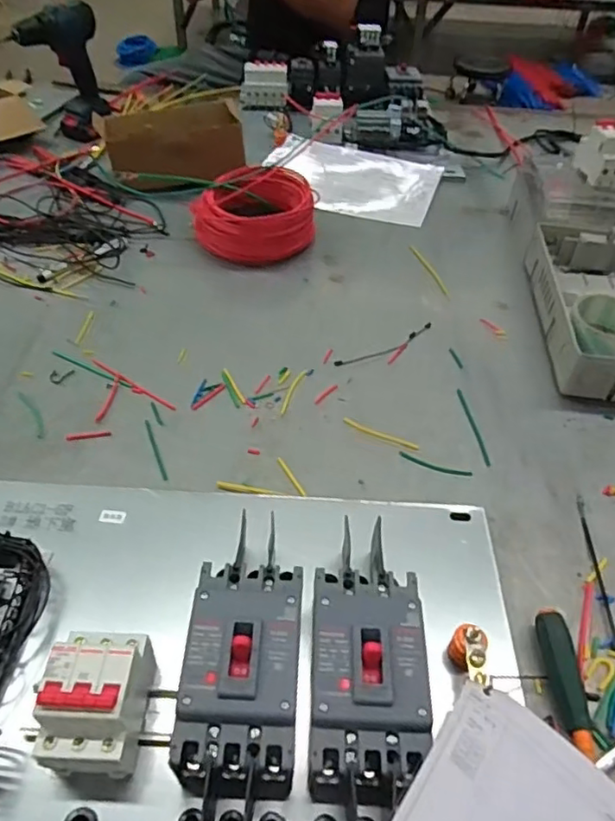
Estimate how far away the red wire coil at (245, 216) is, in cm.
86.9
